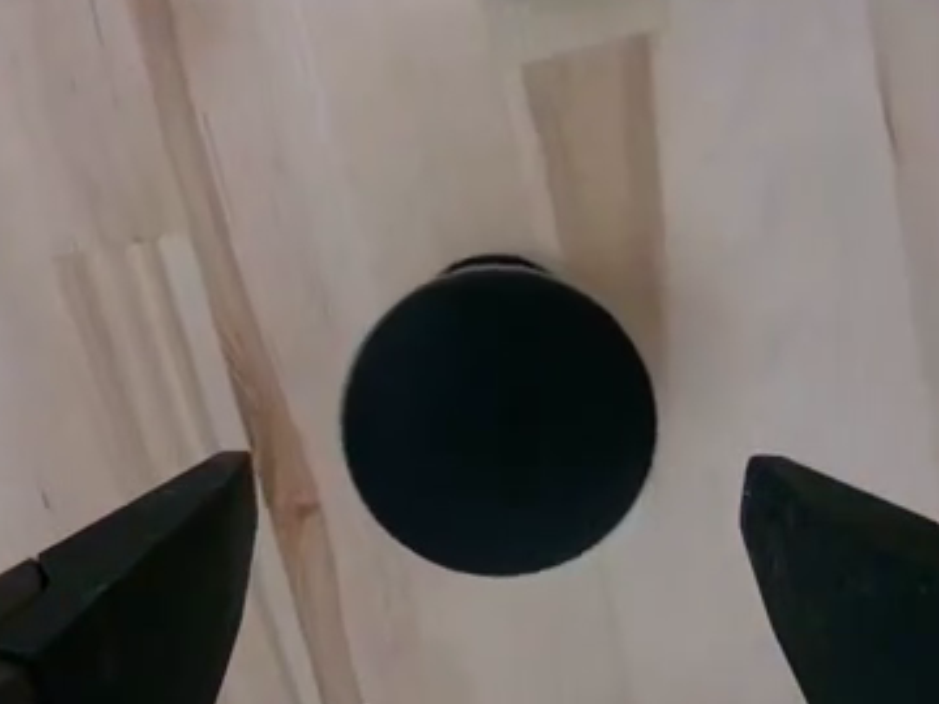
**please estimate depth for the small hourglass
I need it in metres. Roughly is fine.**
About 0.12 metres

